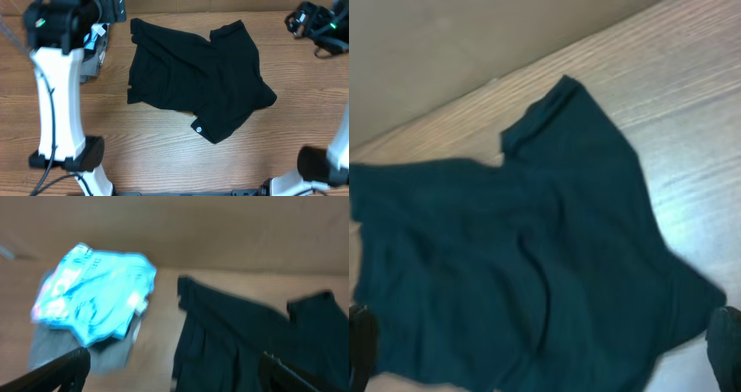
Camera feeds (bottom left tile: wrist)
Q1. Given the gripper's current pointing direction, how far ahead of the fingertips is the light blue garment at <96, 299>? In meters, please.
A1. 0.251 meters

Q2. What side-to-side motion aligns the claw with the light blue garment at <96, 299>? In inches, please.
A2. left 6.4 inches

